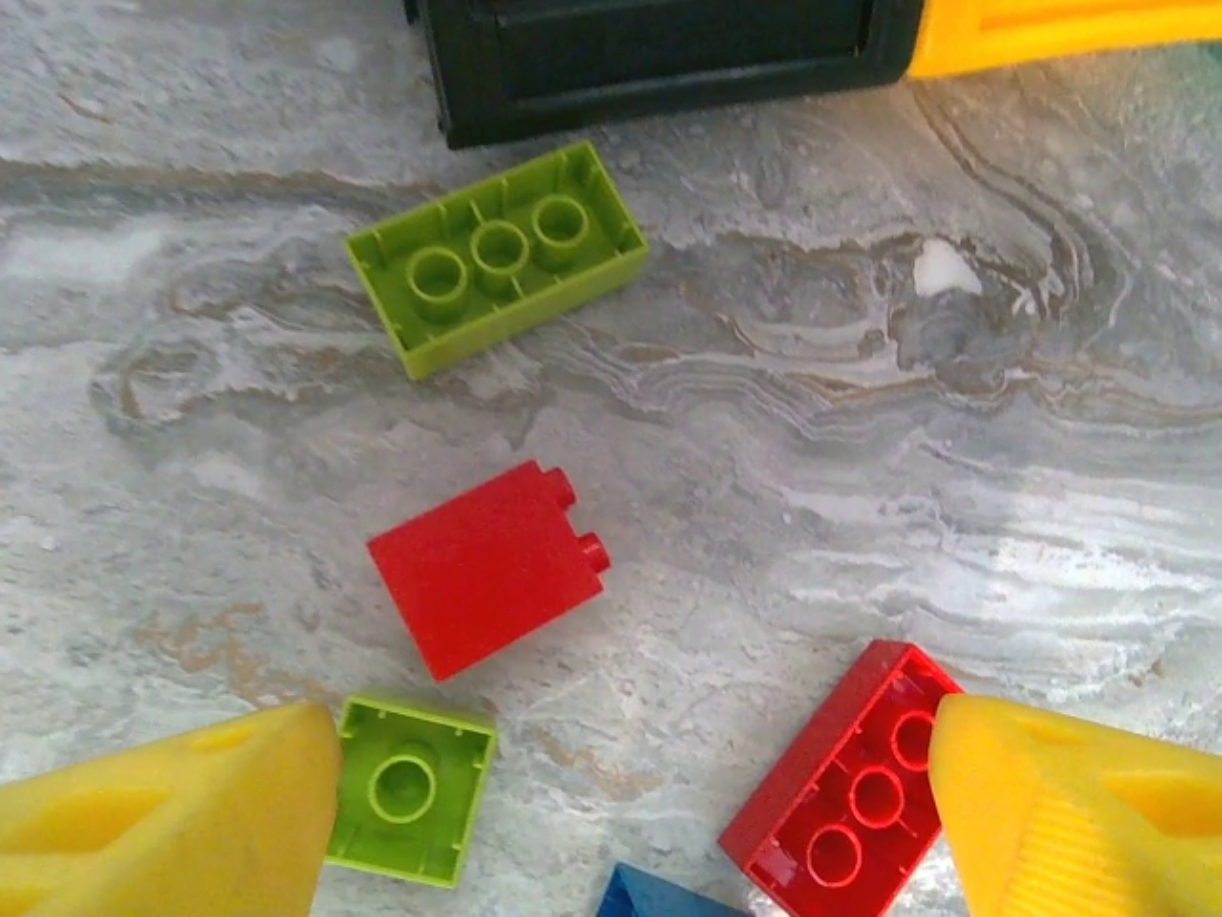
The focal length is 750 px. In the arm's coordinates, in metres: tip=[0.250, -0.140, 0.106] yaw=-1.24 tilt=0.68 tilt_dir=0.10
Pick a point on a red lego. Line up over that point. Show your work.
Red lego: at (837, 826)
Where the gripper would land: (561, 684)
Offset right in the image ≈ 0.059 m
Offset up in the image ≈ -0.030 m
Image right, in the arm's axes = (cos(yaw), sin(yaw)) = (cos(-1.24), sin(-1.24)) = (0.325, -0.946)
Image up, in the arm's axes = (-sin(yaw), cos(yaw)) = (0.946, 0.325)
Move = offset right · image right + offset up · image up = 0.059 · (0.325, -0.946) + (-0.030) · (0.946, 0.325) = (-0.009, -0.066) m
New position = tip + move = (0.250, -0.140) + (-0.009, -0.066) = (0.241, -0.206) m
Length of the move = √((-0.009)² + (-0.066)²) = 0.067 m
Already lined up (within 0.02 m)? 0.067 ≥ 0.02, so no
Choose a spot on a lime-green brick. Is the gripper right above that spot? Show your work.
Lime-green brick: at (485, 262)
Where the gripper would land: (561, 684)
Offset right in the image ≈ -0.022 m
Offset up in the image ≈ 0.096 m
Image right, in the arm's axes = (cos(yaw), sin(yaw)) = (cos(-1.24), sin(-1.24)) = (0.325, -0.946)
Image up, in the arm's axes = (-sin(yaw), cos(yaw)) = (0.946, 0.325)
Move = offset right · image right + offset up · image up = -0.022 · (0.325, -0.946) + 0.096 · (0.946, 0.325) = (0.084, 0.052) m
New position = tip + move = (0.250, -0.140) + (0.084, 0.052) = (0.334, -0.088) m
Length of the move = √(0.084² + 0.052²) = 0.099 m
Lined up (within 0.02 m)? 0.099 ≥ 0.02, so no
